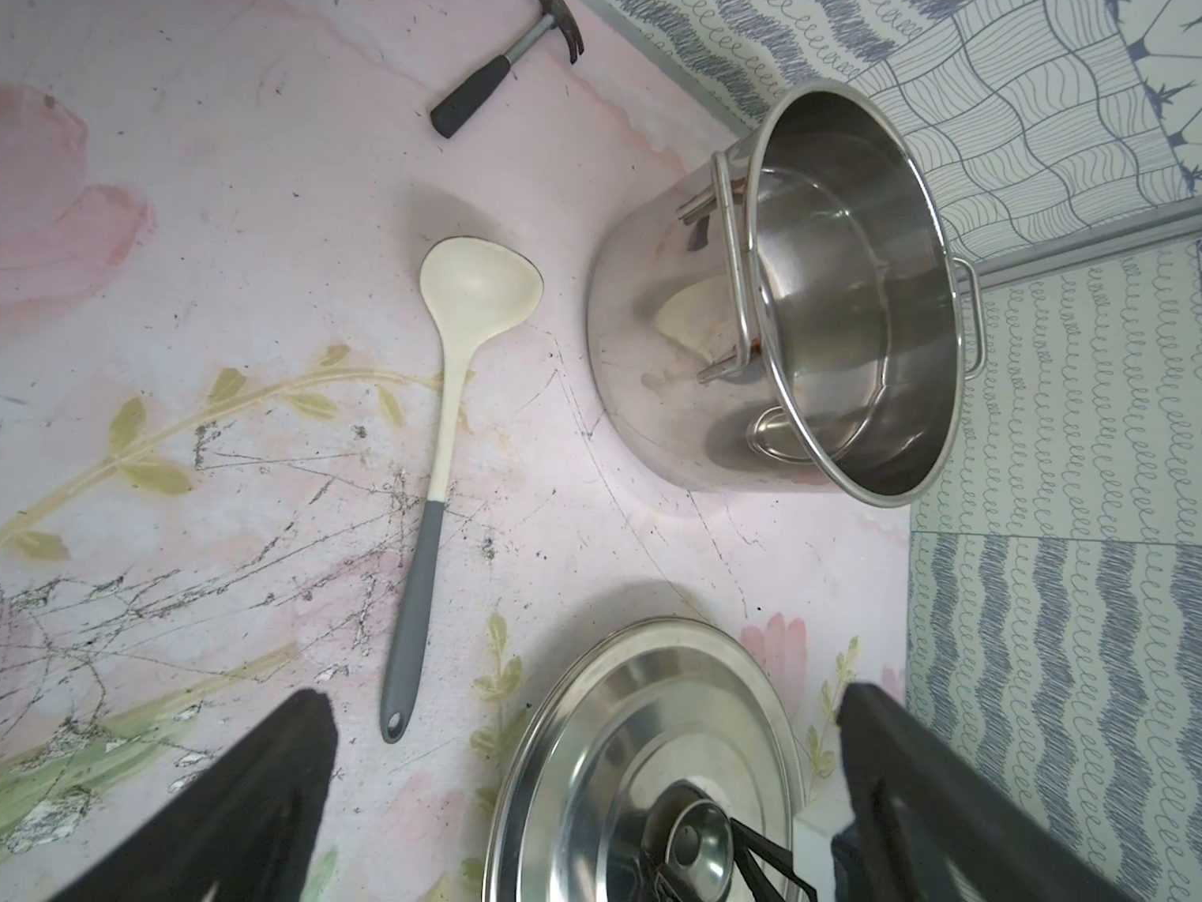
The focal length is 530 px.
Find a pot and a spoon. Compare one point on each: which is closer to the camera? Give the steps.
Pot: at (782, 264), depth ≈ 52.2 cm
Spoon: at (482, 284), depth ≈ 34.9 cm
Depths: 34.9 < 52.2
Closer: spoon
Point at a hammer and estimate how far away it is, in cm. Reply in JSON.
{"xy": [450, 114], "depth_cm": 36.5}
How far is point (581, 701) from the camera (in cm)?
34.3
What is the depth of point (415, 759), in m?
0.320
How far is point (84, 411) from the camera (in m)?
0.253
